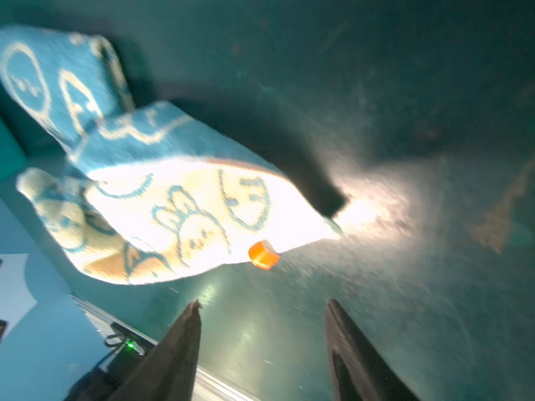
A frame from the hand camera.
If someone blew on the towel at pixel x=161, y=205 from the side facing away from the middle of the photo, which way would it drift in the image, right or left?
right
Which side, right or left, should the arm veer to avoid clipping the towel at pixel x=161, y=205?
right
